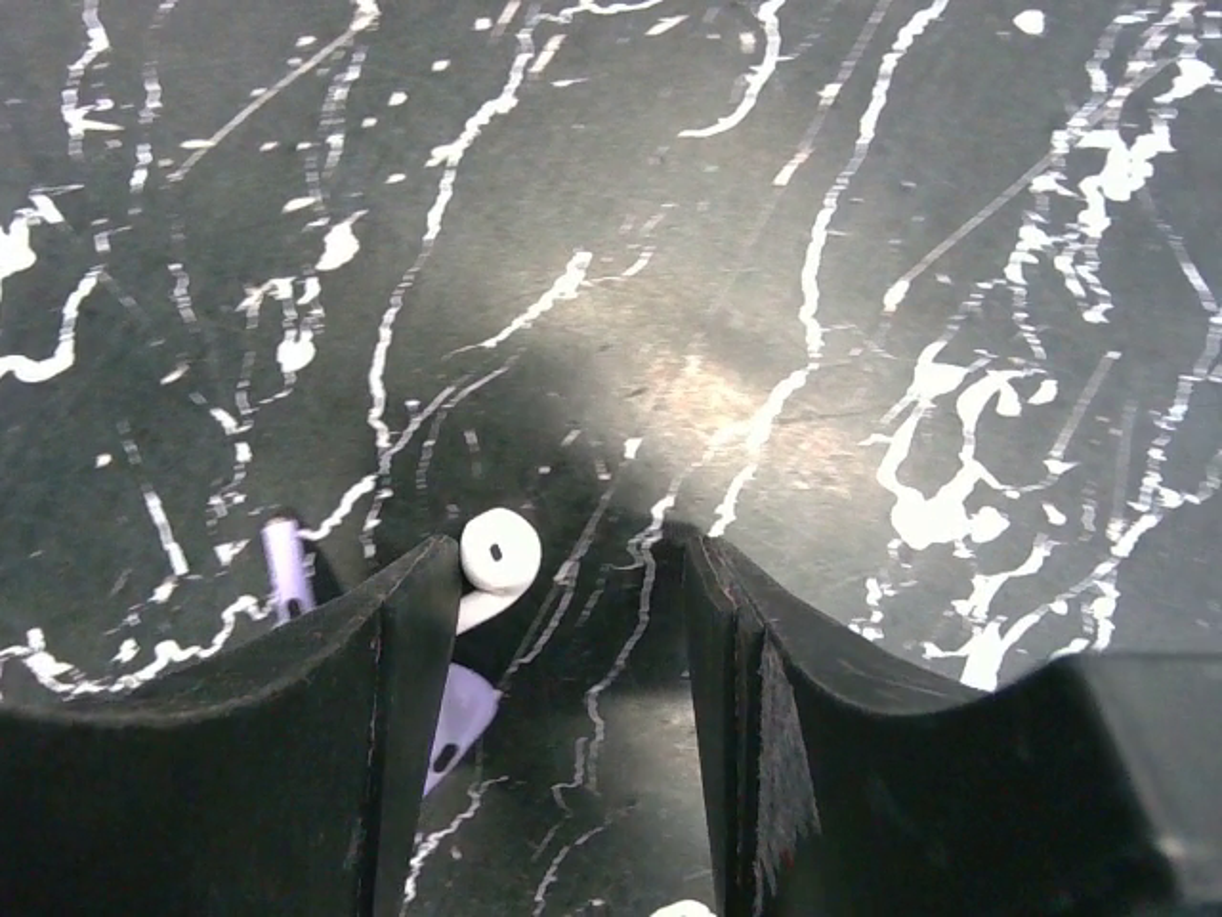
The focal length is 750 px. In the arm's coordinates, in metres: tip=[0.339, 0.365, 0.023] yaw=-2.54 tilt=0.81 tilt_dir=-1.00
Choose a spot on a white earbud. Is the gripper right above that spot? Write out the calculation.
White earbud: pixel (499, 554)
Spot straight below the gripper: (571, 545)
Gap right in the picture ≈ -0.014 m
Gap up in the picture ≈ 0.000 m
Picture right, in the arm's axes = (cos(yaw), sin(yaw)) = (cos(-2.54), sin(-2.54)) = (-0.824, -0.566)
Picture up, in the arm's axes = (-sin(yaw), cos(yaw)) = (0.566, -0.824)
Move = gap right × picture right + gap up × picture up = -0.014 × (-0.824, -0.566) + 0.000 × (0.566, -0.824) = (0.012, 0.008) m
Target = tip + move = (0.339, 0.365) + (0.012, 0.008) = (0.351, 0.373) m
Length of the move = √(0.012² + 0.008²) = 0.014 m
Lined up (within 0.02 m)? 0.014 < 0.02, so yes
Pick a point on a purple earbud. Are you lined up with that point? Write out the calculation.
Purple earbud: pixel (461, 717)
Spot straight below the gripper: (571, 545)
Gap right in the picture ≈ -0.021 m
Gap up in the picture ≈ -0.032 m
Picture right, in the arm's axes = (cos(yaw), sin(yaw)) = (cos(-2.54), sin(-2.54)) = (-0.824, -0.566)
Picture up, in the arm's axes = (-sin(yaw), cos(yaw)) = (0.566, -0.824)
Move = gap right × picture right + gap up × picture up = -0.021 × (-0.824, -0.566) + (-0.032) × (0.566, -0.824) = (-0.001, 0.038) m
Target = tip + move = (0.339, 0.365) + (-0.001, 0.038) = (0.338, 0.403) m
Length of the move = √((-0.001)² + 0.038²) = 0.038 m
Lined up (within 0.02 m)? 0.038 ≥ 0.02, so no
